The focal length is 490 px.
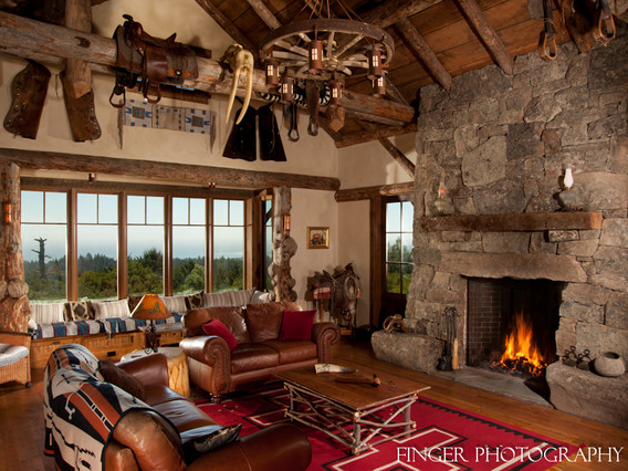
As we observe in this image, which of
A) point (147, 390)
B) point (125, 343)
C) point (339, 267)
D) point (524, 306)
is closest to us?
point (147, 390)

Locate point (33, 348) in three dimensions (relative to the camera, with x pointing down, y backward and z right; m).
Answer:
(1.47, -6.41, -3.64)

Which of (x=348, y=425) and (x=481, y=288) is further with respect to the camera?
(x=481, y=288)

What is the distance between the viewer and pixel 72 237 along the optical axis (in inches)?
292

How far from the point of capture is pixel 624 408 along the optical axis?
4186 mm

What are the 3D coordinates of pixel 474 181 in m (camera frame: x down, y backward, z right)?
(-0.64, -5.82, 1.92)

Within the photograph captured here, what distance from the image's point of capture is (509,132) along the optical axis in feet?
18.0

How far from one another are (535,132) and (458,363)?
9.39 ft

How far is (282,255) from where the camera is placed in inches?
318

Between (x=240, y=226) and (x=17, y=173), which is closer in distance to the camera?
(x=17, y=173)

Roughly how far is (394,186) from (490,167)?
2.12 meters

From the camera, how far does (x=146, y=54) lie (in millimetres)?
4694

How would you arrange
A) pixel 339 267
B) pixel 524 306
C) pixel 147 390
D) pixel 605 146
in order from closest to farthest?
1. pixel 147 390
2. pixel 605 146
3. pixel 524 306
4. pixel 339 267

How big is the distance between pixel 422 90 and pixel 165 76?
3364mm

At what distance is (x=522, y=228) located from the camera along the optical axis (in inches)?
205

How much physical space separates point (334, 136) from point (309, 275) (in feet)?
8.19

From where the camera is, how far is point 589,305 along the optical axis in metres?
4.76

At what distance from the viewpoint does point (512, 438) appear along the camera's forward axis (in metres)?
4.04

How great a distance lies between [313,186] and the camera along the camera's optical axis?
8.45 m

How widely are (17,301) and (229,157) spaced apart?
347 cm

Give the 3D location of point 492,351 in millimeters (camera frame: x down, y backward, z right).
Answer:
(1432, -6029, 2214)

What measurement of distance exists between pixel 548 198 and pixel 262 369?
3543 mm

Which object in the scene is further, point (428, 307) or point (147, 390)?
point (428, 307)
